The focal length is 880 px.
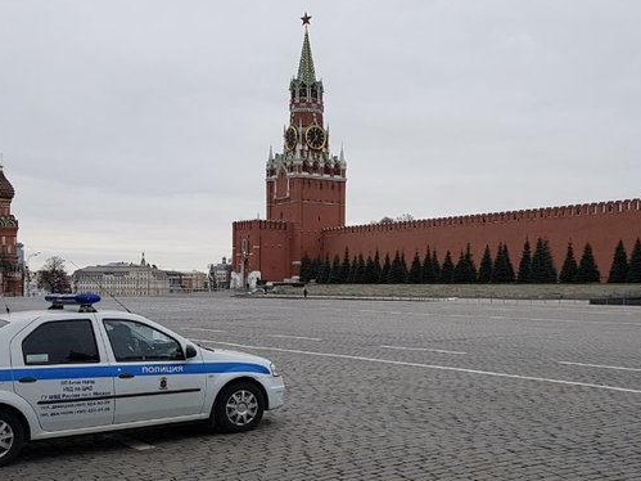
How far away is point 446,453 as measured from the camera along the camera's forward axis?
5.88 meters

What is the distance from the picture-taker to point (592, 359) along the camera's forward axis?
11.8m

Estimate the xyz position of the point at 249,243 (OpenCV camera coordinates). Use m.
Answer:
(-6.07, 0.30, 77.31)

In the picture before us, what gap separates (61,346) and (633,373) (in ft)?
22.1

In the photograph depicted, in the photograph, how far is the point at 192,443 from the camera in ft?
21.3

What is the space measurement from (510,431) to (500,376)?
348 centimetres

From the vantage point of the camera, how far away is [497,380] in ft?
31.7

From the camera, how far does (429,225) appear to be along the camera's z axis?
62704mm

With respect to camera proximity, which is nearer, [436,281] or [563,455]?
[563,455]

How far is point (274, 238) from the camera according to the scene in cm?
7763

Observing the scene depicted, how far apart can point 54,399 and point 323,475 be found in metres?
1.94

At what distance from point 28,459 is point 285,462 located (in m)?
1.74

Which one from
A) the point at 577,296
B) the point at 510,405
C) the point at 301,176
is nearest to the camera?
the point at 510,405

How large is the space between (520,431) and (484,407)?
3.94 ft

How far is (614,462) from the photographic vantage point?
18.0ft

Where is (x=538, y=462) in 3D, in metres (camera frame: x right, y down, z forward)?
(1.40, 1.43, 5.53)

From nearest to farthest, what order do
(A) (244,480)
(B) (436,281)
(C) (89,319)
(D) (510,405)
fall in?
(A) (244,480)
(C) (89,319)
(D) (510,405)
(B) (436,281)

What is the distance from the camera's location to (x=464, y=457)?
226 inches

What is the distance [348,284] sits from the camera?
67586 millimetres

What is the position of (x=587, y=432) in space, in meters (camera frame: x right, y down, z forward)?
(2.01, 1.45, 6.46)

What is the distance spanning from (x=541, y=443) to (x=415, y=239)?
58035mm

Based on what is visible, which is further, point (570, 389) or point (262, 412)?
point (570, 389)
